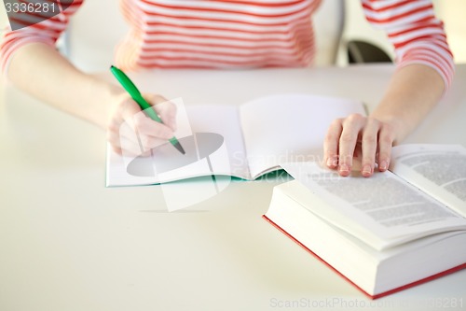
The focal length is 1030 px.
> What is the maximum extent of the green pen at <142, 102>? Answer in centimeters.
12.9 cm
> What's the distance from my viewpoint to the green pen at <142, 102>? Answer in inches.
46.4 in
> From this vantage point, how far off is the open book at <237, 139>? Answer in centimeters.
118.6 cm
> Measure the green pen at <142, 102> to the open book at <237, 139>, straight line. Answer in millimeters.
117 mm
